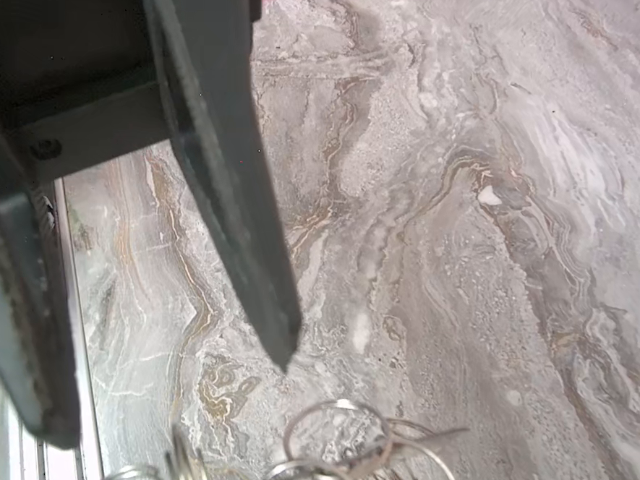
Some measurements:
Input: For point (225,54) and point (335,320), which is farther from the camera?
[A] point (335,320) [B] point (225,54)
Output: [A] point (335,320)
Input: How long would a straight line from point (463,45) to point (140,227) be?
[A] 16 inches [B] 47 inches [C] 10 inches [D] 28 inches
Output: [A] 16 inches
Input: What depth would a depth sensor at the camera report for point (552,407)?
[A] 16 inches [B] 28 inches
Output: [A] 16 inches
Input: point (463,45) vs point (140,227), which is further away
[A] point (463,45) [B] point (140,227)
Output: [A] point (463,45)
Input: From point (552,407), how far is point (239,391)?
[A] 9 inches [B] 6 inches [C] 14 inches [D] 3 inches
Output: [A] 9 inches
